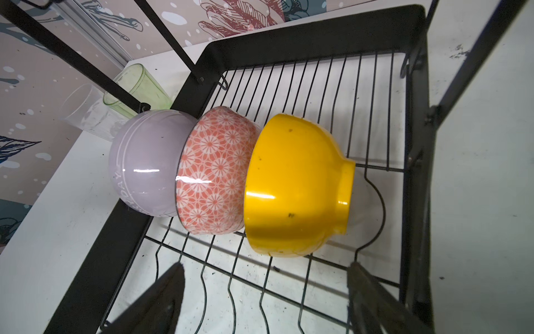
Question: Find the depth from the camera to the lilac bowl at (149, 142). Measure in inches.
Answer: 6.6 in

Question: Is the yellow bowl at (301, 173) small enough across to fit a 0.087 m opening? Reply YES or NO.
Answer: YES

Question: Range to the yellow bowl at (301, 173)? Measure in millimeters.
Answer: 113 mm

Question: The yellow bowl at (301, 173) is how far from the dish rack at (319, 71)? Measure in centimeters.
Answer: 20.8 cm

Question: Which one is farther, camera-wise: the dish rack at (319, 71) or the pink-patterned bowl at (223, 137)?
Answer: the dish rack

